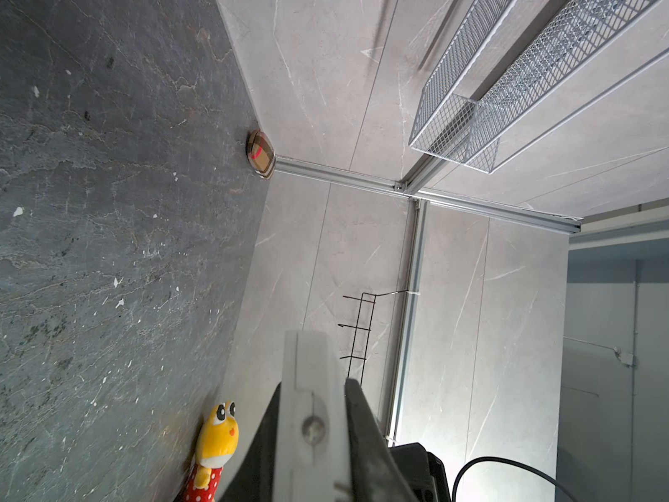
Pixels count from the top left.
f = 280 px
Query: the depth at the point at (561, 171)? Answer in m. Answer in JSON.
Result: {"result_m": 0.644}
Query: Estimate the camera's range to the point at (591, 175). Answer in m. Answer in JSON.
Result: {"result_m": 0.632}
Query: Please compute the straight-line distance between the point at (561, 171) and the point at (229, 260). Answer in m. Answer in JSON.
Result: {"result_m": 0.751}
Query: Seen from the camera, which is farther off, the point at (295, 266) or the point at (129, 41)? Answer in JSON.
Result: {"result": "point at (295, 266)"}
